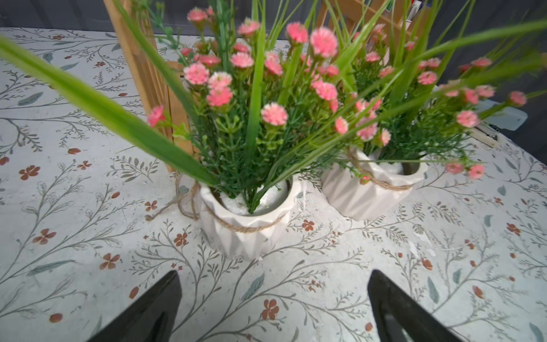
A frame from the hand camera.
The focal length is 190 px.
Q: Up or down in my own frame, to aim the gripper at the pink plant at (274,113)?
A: Up.
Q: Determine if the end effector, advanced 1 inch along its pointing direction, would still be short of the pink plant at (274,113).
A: No.
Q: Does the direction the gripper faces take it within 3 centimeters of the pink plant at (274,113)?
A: No.
